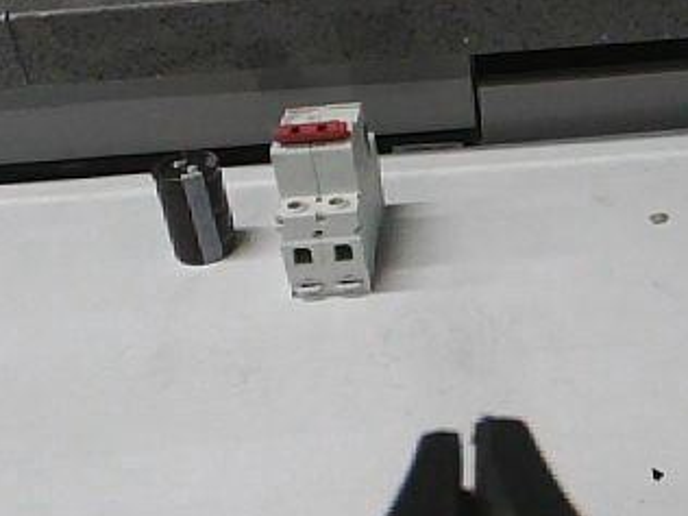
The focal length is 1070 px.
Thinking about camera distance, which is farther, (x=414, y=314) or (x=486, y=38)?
(x=486, y=38)

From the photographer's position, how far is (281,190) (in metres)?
0.464

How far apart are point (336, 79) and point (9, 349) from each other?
21.3 centimetres

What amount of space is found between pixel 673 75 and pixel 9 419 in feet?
1.176

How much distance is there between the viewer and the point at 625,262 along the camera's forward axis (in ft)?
1.508

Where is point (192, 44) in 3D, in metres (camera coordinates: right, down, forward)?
(-0.076, -0.109, 0.553)

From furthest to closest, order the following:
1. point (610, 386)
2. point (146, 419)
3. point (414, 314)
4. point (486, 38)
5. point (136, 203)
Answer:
1. point (136, 203)
2. point (486, 38)
3. point (414, 314)
4. point (146, 419)
5. point (610, 386)

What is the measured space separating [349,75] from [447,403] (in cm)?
23.2

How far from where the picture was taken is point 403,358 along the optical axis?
1.397 feet

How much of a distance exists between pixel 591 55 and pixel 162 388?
28.9 cm

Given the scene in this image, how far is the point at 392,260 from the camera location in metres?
0.491

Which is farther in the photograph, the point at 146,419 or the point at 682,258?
the point at 682,258

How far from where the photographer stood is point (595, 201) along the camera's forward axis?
1.668 feet

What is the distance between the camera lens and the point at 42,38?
56.1cm

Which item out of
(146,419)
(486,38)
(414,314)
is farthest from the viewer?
(486,38)

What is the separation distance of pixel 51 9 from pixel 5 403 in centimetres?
21.5

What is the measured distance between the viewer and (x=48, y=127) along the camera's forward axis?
0.606 metres

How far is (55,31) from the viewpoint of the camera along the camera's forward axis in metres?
0.558

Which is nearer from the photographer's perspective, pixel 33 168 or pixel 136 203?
pixel 136 203

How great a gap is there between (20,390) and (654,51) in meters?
0.348

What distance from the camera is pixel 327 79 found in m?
0.572

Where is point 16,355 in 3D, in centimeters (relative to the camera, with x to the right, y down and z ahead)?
(-13.6, 4.0, 47.1)

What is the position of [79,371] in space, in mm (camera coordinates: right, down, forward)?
(-106, 46, 455)
